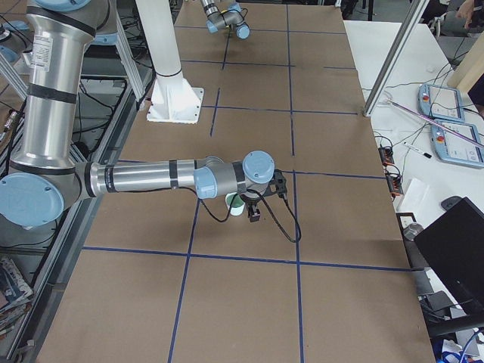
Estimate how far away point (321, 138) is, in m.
1.358
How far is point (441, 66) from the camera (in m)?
1.849
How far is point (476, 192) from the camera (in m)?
1.304
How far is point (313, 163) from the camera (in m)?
1.269
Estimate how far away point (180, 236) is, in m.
1.065
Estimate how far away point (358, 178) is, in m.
1.221
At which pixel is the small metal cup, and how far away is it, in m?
(411, 231), 1.088 m
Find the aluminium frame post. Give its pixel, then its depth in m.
(392, 64), 1.185 m
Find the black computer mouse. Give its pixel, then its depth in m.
(446, 204), 1.228 m
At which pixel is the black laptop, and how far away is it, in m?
(451, 249), 0.841 m
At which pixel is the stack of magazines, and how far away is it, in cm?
(16, 294), 151.9 cm
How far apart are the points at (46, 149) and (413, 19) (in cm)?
124.8
